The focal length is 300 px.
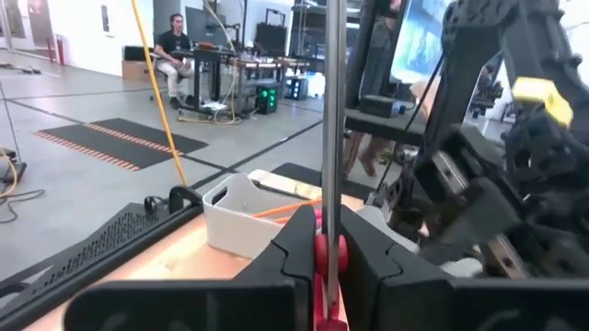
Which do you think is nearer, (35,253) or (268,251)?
(268,251)

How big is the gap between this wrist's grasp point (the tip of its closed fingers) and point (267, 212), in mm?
424

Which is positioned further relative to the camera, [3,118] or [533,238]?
[3,118]

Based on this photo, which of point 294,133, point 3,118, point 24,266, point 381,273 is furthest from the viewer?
point 294,133

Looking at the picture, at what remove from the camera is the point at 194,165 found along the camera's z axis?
2783 millimetres

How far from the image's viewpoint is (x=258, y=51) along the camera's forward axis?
15.131 ft

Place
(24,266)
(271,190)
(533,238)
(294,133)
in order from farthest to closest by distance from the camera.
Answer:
(294,133)
(24,266)
(271,190)
(533,238)

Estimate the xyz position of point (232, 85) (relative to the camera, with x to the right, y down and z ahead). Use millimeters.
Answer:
(-938, -1196, 4323)

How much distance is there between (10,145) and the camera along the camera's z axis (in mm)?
2541

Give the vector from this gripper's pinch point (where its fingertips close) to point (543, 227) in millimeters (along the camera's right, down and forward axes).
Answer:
(127, 14, 54)

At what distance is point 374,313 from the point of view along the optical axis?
6.3 centimetres

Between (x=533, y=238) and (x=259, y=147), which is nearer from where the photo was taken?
(x=533, y=238)

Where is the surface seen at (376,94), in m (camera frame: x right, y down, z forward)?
(0.262, -0.244, 0.979)

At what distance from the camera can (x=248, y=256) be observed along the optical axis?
0.46 metres

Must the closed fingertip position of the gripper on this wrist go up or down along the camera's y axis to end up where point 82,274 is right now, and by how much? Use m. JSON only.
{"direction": "down", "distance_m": 0.115}

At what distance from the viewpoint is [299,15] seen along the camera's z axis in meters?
4.87

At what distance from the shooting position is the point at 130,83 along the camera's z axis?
18.697 feet

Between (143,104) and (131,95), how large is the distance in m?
0.61

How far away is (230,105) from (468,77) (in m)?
4.26

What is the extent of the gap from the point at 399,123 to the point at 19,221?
7.139 feet

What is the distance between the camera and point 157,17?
556.4 cm

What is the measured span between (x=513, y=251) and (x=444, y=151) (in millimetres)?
74

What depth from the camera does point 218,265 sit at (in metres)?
0.44

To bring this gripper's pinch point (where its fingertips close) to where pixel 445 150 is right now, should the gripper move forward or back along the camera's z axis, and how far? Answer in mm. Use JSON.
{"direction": "forward", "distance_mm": 97}

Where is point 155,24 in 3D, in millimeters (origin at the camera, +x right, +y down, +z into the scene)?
(-2702, -2743, 5625)

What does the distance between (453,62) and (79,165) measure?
2914 millimetres

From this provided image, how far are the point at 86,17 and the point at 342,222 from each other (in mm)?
7093
